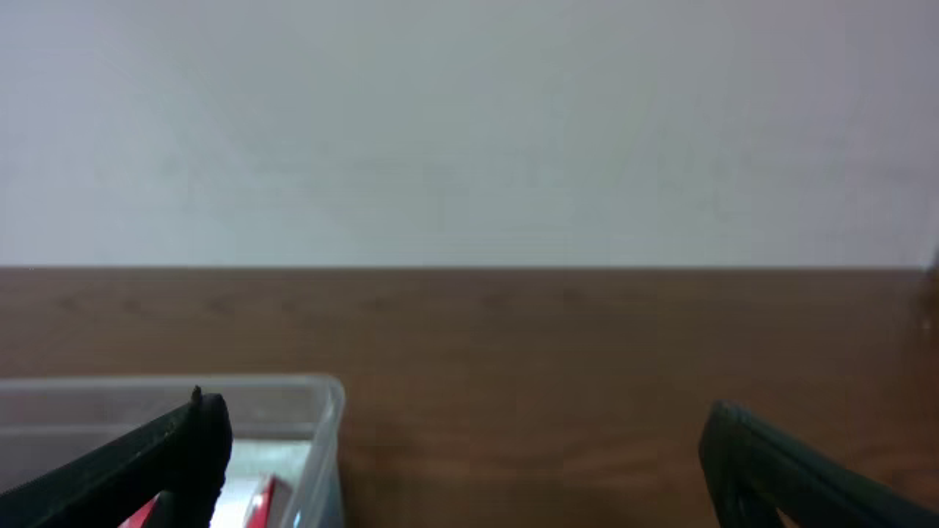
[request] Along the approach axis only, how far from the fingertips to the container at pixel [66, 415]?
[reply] About 163 millimetres.
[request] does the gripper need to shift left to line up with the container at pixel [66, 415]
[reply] Yep.
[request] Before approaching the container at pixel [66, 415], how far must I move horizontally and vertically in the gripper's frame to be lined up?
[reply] 260 millimetres left, then 147 millimetres down.
